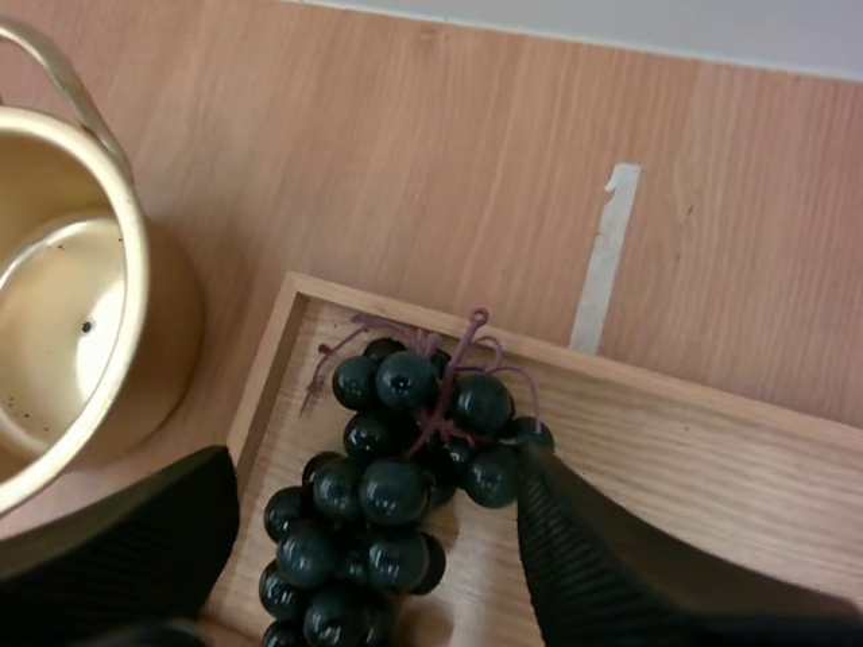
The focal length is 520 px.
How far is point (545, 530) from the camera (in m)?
0.095
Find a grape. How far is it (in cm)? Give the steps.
Location: (399, 473)
Opposite edges: (359, 492), (429, 492)
Size in pixels = 429 - 359 = 70 px
Actual size ≈ 2.2 cm
Distance from the camera = focal length · actual size / size in pixels = 520 · 2.2 / 70 = 16.3 cm
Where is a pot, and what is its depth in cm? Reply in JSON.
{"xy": [68, 349], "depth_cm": 26.6}
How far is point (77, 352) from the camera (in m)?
0.265
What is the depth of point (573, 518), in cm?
8.2
